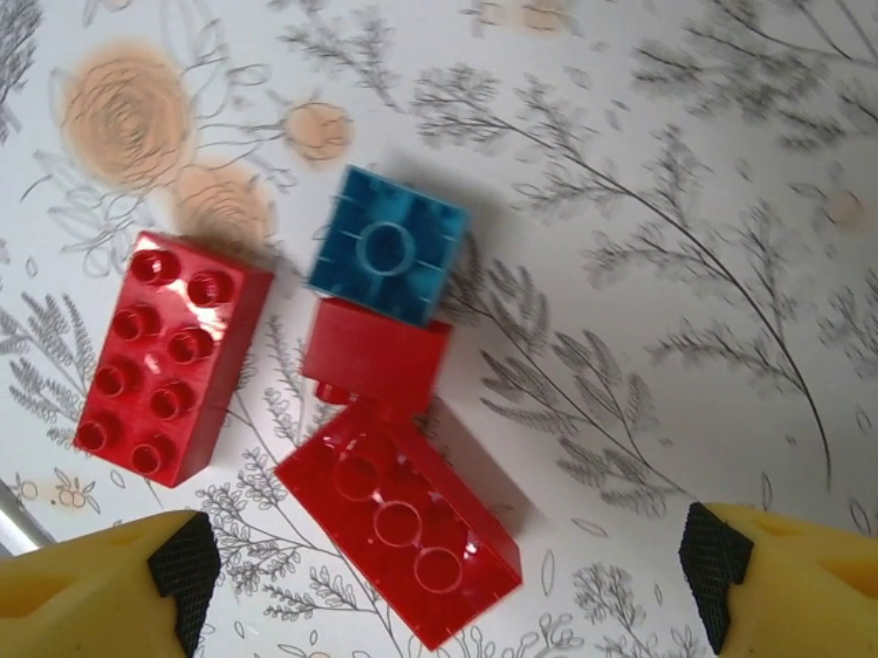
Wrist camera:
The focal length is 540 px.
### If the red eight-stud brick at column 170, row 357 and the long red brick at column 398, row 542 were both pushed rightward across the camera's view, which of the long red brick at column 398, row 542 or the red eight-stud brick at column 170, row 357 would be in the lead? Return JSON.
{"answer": "the long red brick"}

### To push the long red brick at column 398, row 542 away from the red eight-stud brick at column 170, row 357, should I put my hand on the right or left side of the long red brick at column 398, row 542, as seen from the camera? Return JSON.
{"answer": "left"}

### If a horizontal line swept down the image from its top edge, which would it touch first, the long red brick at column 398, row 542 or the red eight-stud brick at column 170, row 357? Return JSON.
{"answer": "the red eight-stud brick"}

